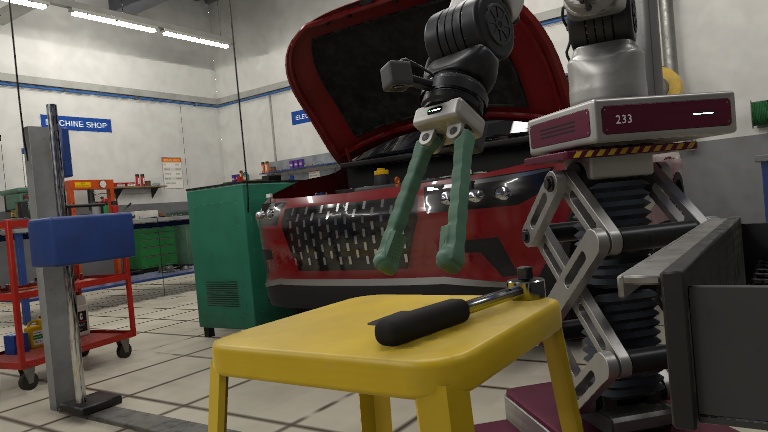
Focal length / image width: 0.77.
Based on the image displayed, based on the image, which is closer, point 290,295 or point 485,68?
point 485,68

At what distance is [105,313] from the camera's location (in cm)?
558.5

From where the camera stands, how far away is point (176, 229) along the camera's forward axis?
1071.4 centimetres

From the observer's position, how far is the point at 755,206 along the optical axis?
7.14 meters

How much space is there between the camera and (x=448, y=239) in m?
0.53

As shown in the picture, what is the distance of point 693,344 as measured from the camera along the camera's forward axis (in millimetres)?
426

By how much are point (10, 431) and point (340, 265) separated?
1.50 metres

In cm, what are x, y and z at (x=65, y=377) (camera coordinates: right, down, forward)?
(-141.0, 71.5, 264.0)

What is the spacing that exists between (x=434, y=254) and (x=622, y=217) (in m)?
1.39

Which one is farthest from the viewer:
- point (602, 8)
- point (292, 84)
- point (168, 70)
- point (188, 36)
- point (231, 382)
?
point (168, 70)

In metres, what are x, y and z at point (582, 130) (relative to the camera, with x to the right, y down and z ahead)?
(0.368, -0.158, 1.104)

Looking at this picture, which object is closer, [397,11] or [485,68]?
[485,68]

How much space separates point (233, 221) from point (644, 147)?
295.2cm

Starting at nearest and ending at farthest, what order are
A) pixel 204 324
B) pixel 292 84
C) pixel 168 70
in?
1. pixel 292 84
2. pixel 204 324
3. pixel 168 70

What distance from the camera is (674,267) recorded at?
440 millimetres

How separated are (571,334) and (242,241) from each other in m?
2.68

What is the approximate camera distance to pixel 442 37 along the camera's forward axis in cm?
63.2

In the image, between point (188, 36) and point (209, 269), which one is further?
point (188, 36)

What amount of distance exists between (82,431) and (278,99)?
9.58m

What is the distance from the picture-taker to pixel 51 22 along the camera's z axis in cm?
960.4

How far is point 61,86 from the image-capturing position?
9.59 m

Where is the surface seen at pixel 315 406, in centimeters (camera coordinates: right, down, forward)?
(-27.0, 75.2, 235.3)

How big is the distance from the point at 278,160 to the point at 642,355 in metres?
10.75
